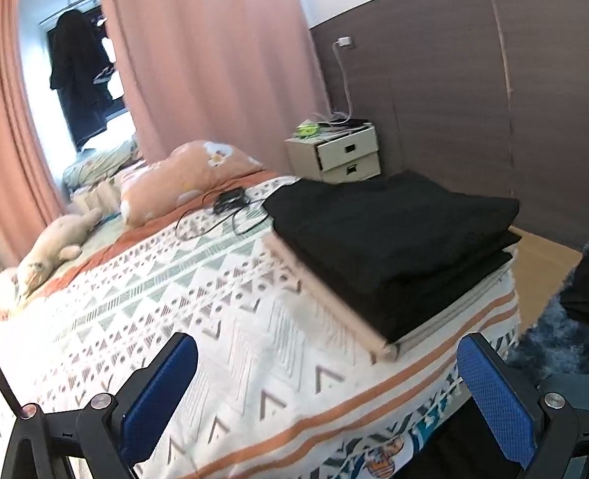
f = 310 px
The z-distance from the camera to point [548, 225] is 1.09 m.
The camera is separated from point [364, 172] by 2.05 m.
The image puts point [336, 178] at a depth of 1.99 m.
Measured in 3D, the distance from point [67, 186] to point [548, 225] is 2.33 m.
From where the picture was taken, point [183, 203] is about 1.12 m away.
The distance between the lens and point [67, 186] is 1.37 m.
